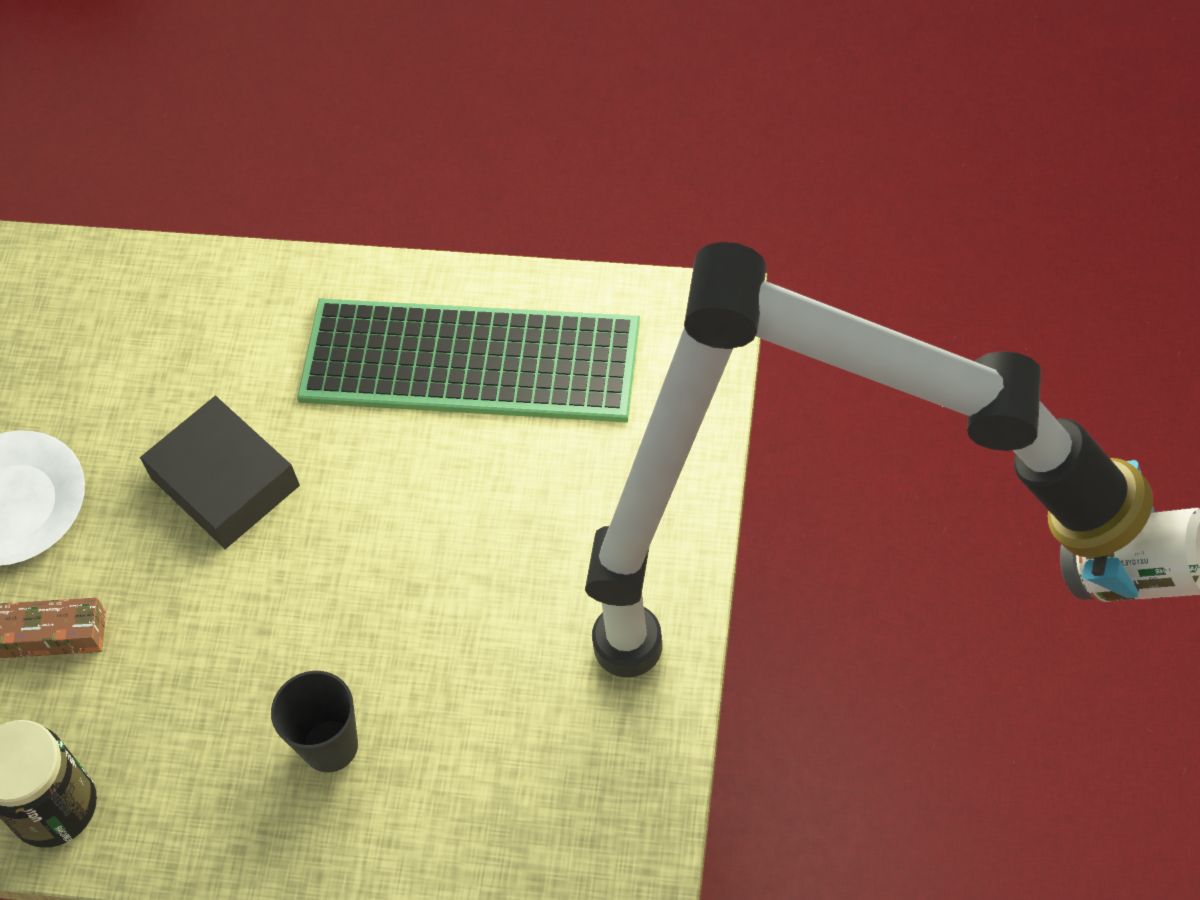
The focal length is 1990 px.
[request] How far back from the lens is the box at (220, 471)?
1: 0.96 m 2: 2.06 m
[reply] 2
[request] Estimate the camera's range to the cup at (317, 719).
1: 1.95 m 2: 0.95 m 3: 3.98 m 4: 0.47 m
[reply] 1
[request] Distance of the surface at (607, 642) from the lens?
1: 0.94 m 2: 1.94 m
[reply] 2
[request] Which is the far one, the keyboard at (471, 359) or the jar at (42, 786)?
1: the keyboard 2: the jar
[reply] 1
